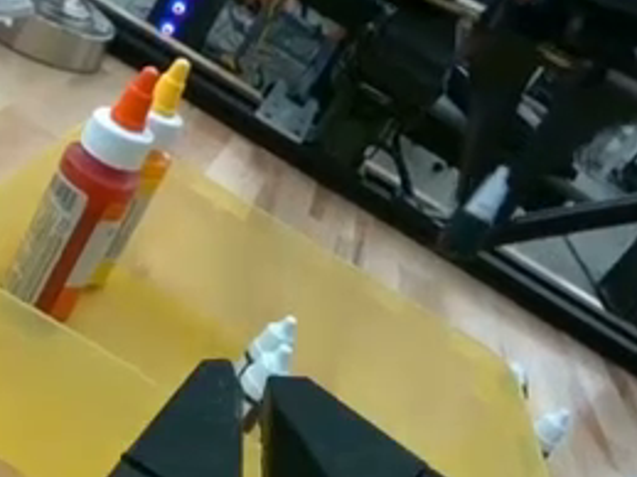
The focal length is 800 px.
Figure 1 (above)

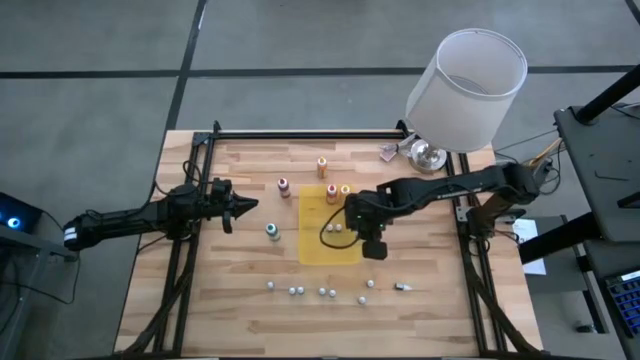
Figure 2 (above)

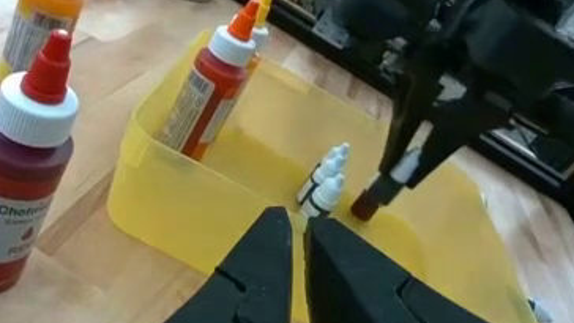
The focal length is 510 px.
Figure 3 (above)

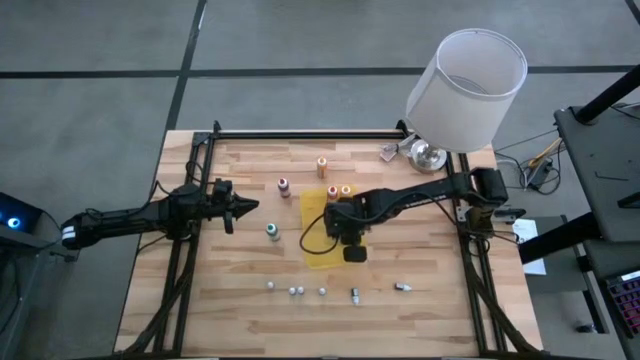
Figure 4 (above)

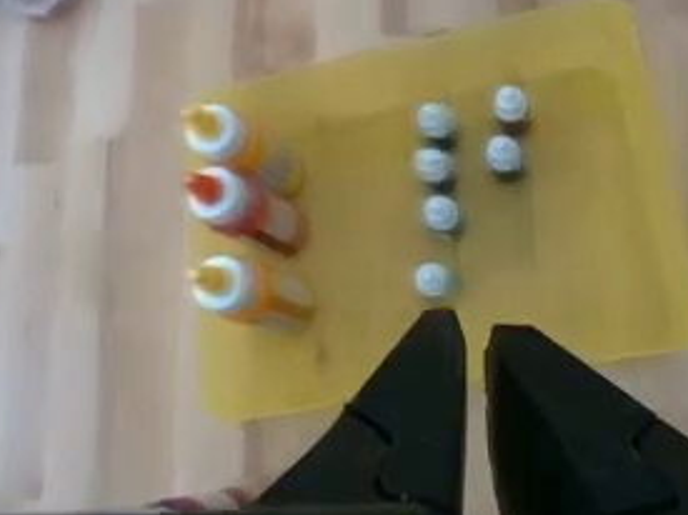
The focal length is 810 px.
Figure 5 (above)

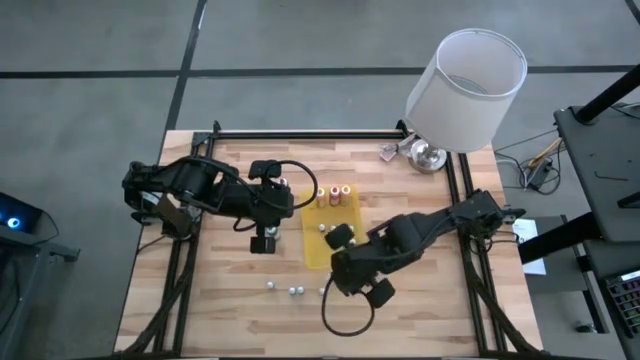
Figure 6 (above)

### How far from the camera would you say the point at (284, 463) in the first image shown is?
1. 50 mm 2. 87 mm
2

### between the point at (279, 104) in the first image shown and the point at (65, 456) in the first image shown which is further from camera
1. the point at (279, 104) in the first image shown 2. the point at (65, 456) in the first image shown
1

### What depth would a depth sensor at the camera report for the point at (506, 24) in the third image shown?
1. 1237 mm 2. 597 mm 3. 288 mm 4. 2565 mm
3

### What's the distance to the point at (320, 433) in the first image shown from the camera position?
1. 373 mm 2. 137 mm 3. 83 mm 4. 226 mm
3

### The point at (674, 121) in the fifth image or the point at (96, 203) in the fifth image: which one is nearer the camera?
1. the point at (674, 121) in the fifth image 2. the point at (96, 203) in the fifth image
1

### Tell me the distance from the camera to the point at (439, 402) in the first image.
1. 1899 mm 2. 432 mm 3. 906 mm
2

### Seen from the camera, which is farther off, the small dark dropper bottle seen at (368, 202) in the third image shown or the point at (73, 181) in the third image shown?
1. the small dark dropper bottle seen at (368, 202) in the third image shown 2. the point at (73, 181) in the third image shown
1

